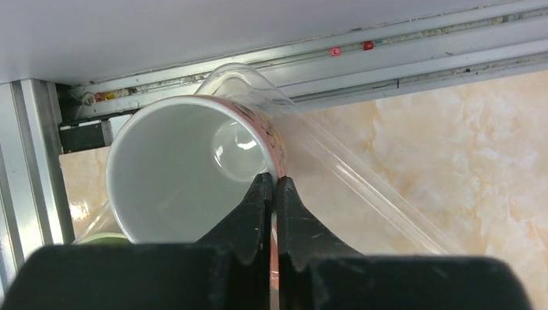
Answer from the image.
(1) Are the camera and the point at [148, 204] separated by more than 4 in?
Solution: yes
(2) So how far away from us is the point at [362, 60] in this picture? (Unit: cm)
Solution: 29.2 cm
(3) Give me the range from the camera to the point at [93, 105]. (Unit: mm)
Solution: 327 mm
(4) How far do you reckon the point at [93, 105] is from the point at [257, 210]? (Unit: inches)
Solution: 11.4 in
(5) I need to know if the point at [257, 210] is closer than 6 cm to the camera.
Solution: no
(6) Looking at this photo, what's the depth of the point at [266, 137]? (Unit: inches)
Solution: 5.9 in
